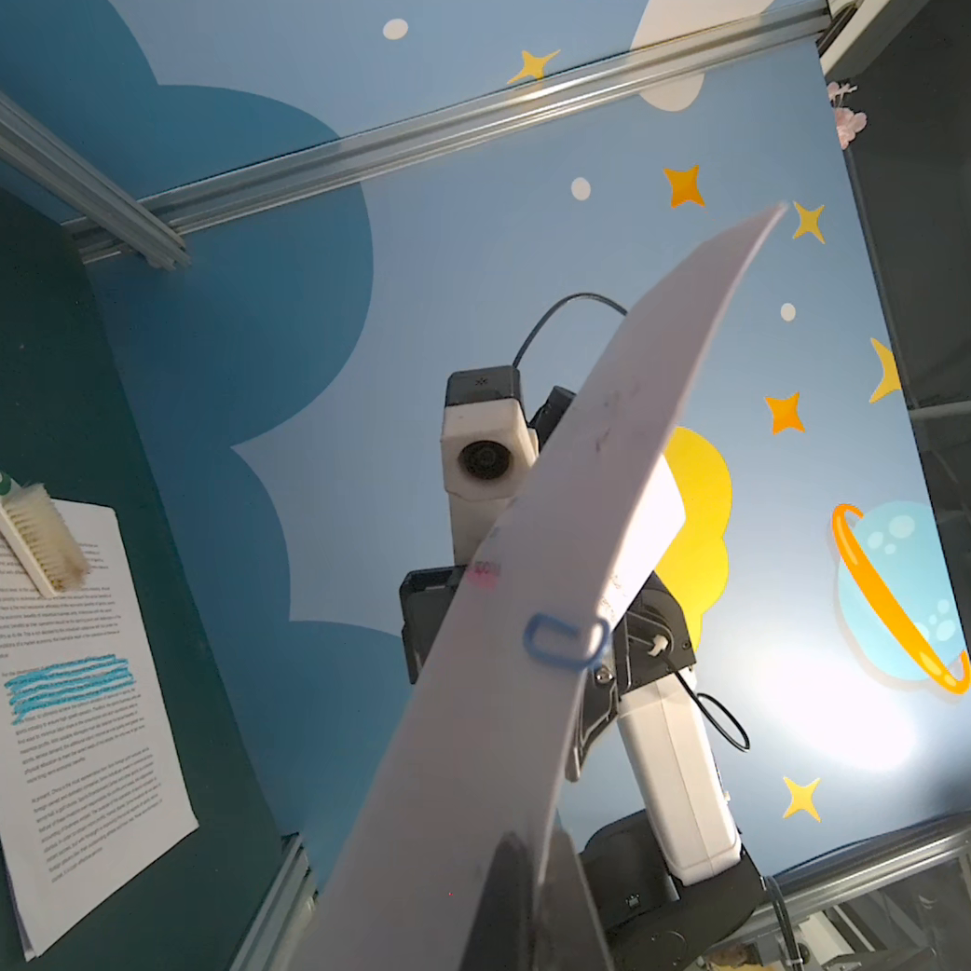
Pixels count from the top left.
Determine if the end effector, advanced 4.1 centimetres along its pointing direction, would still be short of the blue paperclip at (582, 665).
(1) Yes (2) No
(2) No
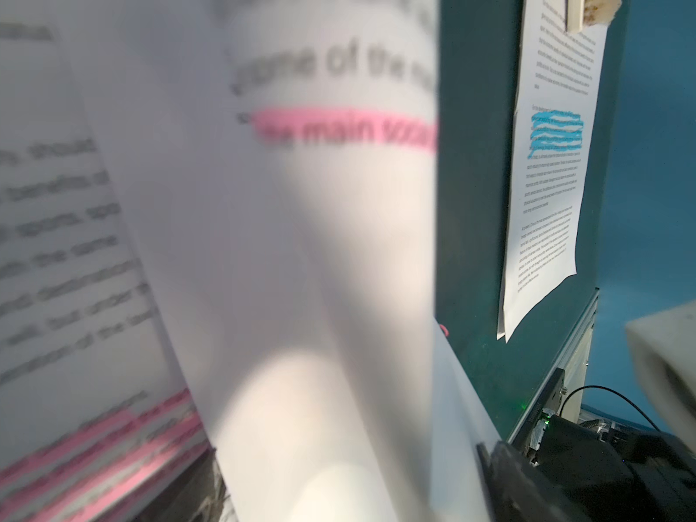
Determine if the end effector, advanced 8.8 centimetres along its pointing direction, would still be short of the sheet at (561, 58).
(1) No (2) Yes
(2) Yes
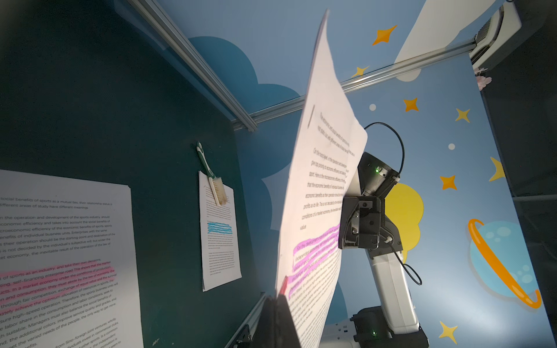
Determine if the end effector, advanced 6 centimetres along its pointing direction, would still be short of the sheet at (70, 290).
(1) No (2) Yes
(2) Yes
